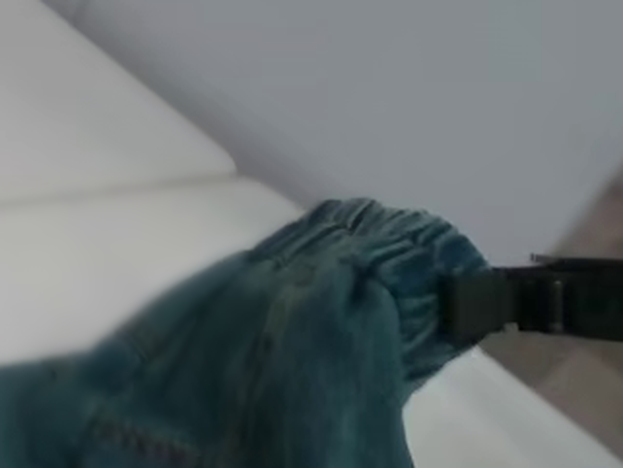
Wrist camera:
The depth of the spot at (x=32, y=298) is fifty-one centimetres.
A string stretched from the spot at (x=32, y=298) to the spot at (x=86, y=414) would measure eleven centimetres.
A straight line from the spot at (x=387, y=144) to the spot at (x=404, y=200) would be four centimetres long.
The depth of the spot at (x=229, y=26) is eighty-three centimetres.
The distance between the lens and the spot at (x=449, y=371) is seventy-one centimetres.
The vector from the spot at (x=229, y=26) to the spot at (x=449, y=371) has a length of twenty-nine centimetres.
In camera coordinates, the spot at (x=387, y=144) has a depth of eighty centimetres.
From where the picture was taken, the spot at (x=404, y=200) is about eighty centimetres away.
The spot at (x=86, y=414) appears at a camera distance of forty-two centimetres.
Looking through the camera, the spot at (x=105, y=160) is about sixty-nine centimetres away.
